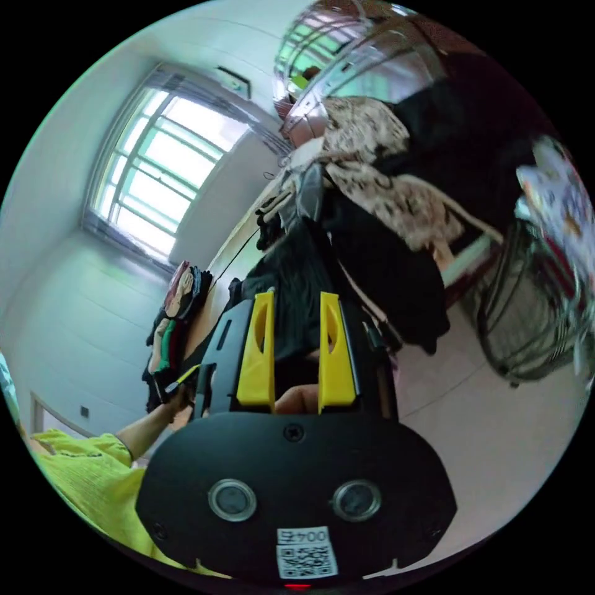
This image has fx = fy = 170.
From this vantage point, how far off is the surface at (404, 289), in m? 0.280 m
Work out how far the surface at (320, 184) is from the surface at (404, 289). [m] 0.340 m
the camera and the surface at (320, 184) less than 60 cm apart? yes
